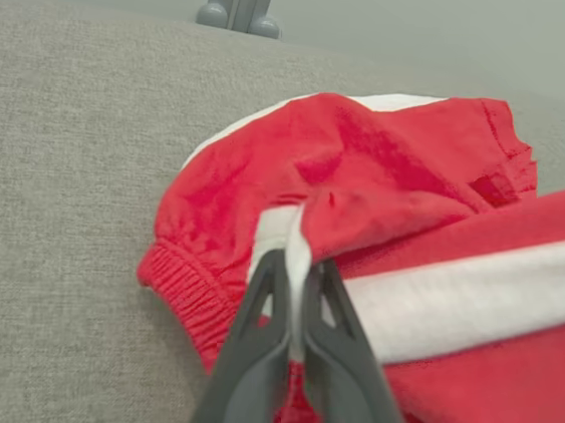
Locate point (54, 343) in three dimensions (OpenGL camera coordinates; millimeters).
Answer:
(-78, -45, -163)

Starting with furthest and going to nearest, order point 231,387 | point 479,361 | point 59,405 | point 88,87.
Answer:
1. point 88,87
2. point 59,405
3. point 479,361
4. point 231,387

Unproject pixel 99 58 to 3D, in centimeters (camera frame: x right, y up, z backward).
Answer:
(-10.1, 8.5, -27.5)

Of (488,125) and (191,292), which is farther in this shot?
(488,125)

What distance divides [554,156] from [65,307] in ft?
1.182

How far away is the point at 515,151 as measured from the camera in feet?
1.073

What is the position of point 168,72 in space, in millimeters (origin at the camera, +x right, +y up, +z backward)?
(-66, 80, -286)

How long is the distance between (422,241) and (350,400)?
0.204 feet

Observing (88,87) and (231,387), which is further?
(88,87)

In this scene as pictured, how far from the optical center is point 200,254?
0.591ft

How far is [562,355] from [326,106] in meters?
0.177

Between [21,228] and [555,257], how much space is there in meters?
0.181

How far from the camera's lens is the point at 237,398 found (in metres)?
0.068

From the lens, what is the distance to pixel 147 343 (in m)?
0.173

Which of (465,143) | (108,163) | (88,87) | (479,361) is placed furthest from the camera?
(465,143)

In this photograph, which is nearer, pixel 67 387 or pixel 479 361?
pixel 479 361

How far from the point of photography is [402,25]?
2.270ft

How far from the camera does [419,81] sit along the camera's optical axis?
1.291 ft

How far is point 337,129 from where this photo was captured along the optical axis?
0.266 meters

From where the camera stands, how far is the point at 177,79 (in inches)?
11.17

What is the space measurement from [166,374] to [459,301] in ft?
0.341

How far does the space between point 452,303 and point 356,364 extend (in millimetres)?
53

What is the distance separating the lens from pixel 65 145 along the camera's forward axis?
8.71 inches
